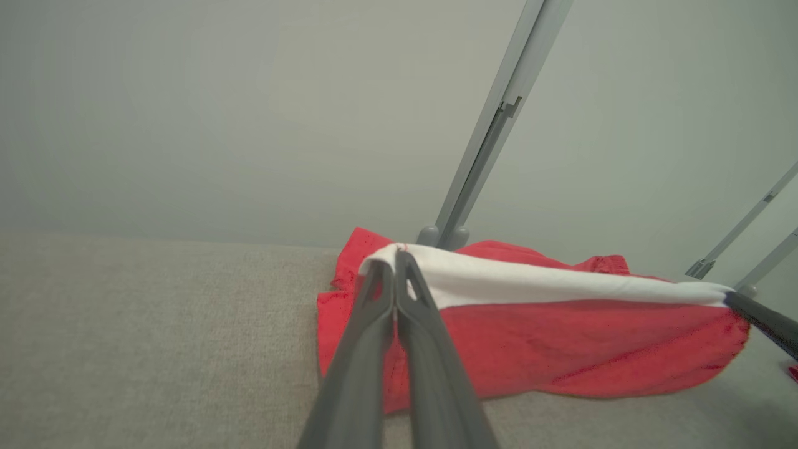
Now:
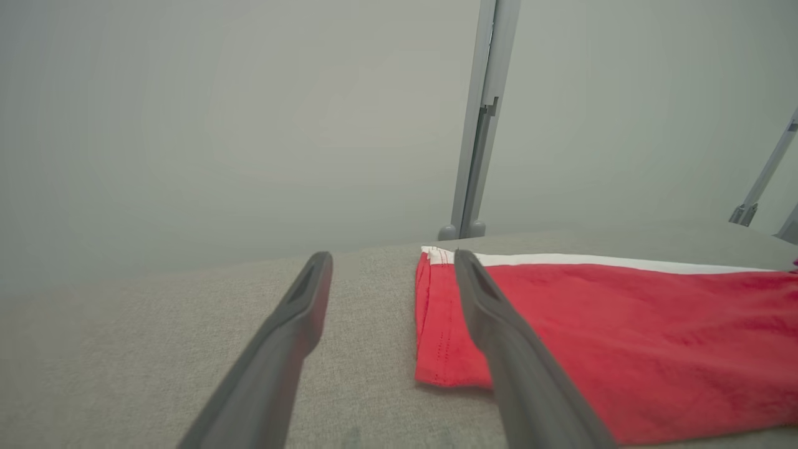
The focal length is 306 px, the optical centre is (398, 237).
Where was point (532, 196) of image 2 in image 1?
[523, 213]
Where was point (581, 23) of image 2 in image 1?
[626, 42]
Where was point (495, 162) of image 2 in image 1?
[498, 169]
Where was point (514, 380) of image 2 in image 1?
on the gripper
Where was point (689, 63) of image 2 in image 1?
[708, 117]
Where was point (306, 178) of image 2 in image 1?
[283, 135]
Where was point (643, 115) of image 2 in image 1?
[650, 158]
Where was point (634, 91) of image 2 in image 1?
[651, 131]
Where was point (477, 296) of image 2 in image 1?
on the gripper
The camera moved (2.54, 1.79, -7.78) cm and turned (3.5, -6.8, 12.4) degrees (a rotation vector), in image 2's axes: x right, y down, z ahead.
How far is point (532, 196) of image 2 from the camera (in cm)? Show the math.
Same point in image 1: (523, 213)
Lens distortion: small
Without the rotation = (523, 213) rotated by (-3.5, 6.8, -12.4) degrees = (560, 199)
Parallax in x = 560 − 532 = 28 px
Pixels from centre = 560 − 398 = 162 px
Depth = (focal length × move right − pixels from centre × move ahead) ÷ parallax = (306 × 2.54 − 162 × (-7.78)) ÷ 28 = (777.24 − (-1260.36)) ÷ 28 = 2037.6 ÷ 28 = 72.8 cm
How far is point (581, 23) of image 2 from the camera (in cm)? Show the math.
Same point in image 1: (626, 42)
Lens distortion: too large to triangulate
Depth ≈ 55.7 cm
